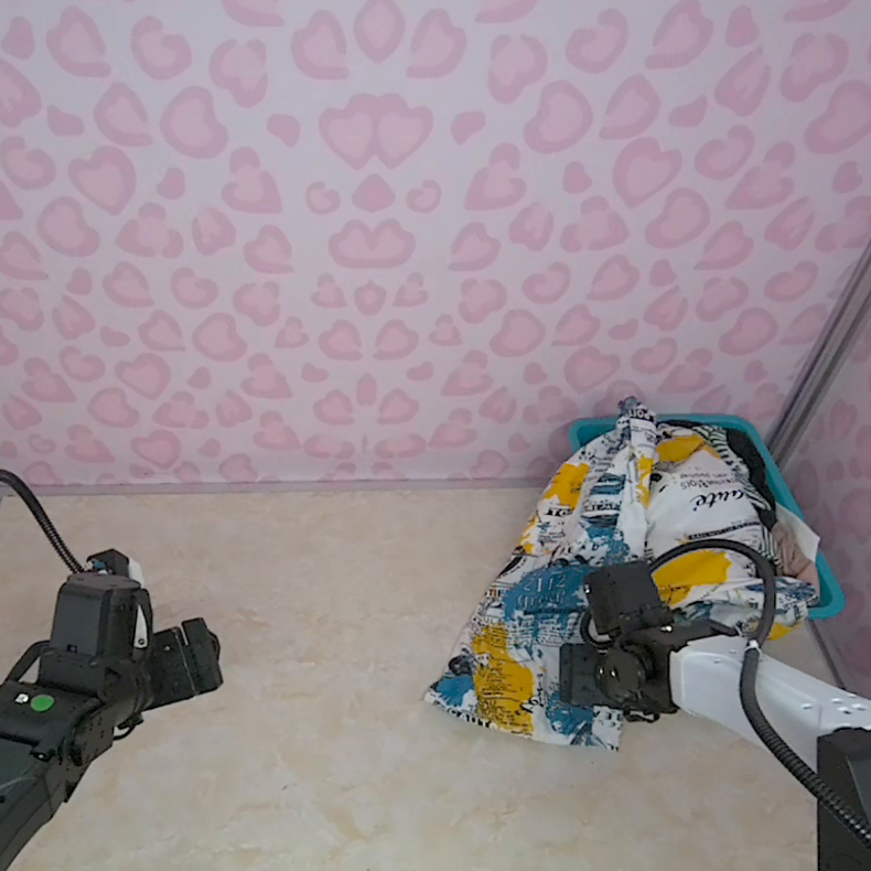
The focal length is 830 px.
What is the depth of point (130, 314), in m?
1.052
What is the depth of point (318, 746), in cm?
97.0
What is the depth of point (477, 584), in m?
1.116
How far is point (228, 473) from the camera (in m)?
1.249
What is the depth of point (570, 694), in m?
0.874
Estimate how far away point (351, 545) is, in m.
1.168
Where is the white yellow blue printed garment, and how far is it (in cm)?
(634, 492), 95.5 cm
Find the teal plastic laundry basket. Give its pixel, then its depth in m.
(580, 433), 1.159 m
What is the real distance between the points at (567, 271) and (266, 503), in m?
0.514
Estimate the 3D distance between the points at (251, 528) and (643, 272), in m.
0.611
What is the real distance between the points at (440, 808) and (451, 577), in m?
0.332
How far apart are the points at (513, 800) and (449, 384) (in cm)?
55.3
